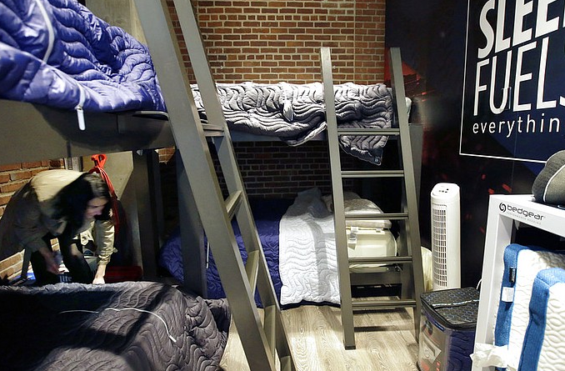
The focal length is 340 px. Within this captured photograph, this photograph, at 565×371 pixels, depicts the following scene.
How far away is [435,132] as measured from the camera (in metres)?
2.25

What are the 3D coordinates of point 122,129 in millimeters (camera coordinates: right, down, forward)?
(-445, -156, 968)

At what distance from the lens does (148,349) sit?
3.60 feet

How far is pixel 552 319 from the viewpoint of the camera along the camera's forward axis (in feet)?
2.26

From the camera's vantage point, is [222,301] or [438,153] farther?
[438,153]

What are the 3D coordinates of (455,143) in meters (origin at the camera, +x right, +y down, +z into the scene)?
(1.05, -0.25, 1.99)

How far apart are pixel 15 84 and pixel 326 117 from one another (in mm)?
1638

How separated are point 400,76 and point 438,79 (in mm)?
345

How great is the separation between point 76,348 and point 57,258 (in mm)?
1273

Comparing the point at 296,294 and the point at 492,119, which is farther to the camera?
the point at 296,294

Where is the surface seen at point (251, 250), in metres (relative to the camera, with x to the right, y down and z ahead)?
(-0.12, 0.26, 1.38)

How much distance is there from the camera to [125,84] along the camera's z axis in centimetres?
108

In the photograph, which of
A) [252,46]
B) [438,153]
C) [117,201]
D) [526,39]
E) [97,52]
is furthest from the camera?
[252,46]

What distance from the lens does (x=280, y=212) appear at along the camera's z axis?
2950 millimetres

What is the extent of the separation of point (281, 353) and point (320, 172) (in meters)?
2.52

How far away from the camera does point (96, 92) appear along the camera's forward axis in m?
0.85

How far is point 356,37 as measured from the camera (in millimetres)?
3602

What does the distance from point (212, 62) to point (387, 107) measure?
2166 millimetres

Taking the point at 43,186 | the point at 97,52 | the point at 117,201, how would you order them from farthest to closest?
the point at 117,201, the point at 43,186, the point at 97,52

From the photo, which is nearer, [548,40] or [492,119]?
[548,40]

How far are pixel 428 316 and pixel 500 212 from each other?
2.38 feet

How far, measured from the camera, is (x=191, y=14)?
127cm

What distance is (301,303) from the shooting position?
7.52ft
